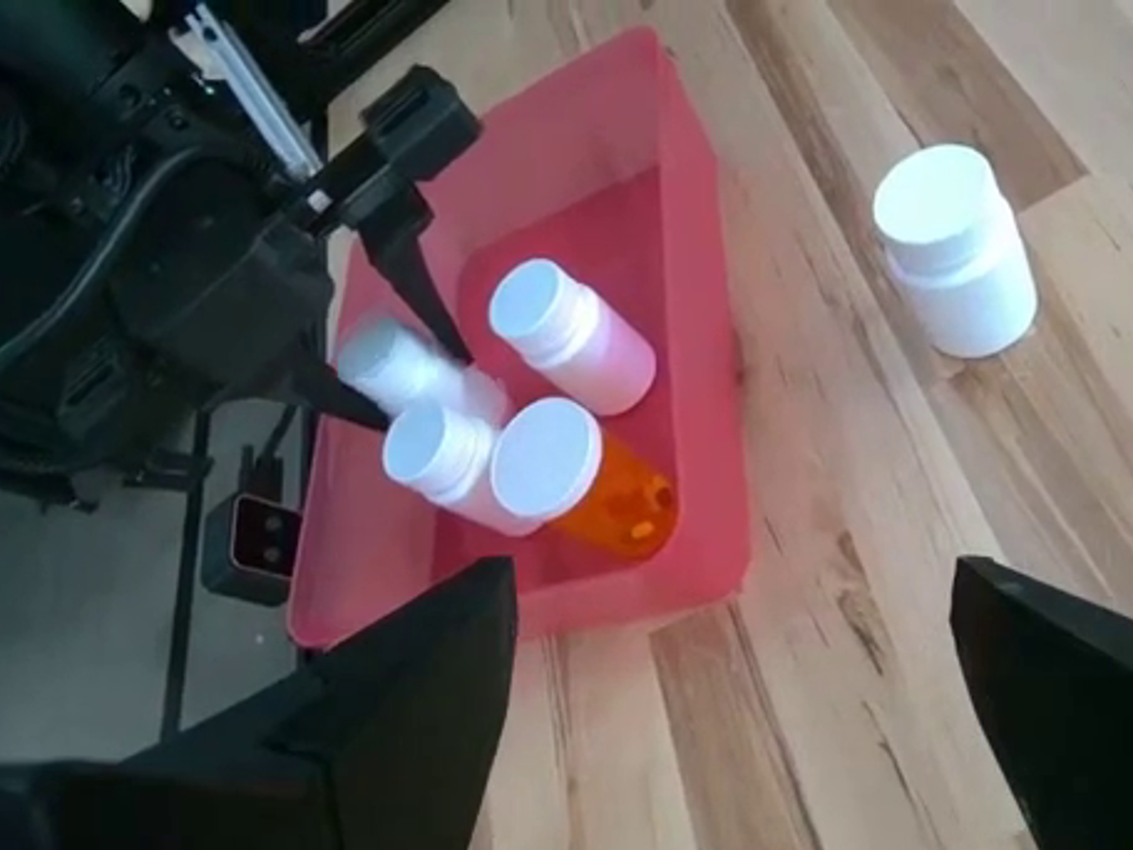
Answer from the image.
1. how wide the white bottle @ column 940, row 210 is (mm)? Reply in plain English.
Edge to edge, the white bottle @ column 940, row 210 spans 37 millimeters.
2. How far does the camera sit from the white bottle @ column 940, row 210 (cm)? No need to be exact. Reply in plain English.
Along the camera's viewing axis, the white bottle @ column 940, row 210 is 24 centimeters out.
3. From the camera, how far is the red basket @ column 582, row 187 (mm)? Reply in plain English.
The depth of the red basket @ column 582, row 187 is 431 millimeters.
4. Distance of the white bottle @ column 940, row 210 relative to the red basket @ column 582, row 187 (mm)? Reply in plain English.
Measured point to point, the red basket @ column 582, row 187 and the white bottle @ column 940, row 210 are 242 millimeters apart.
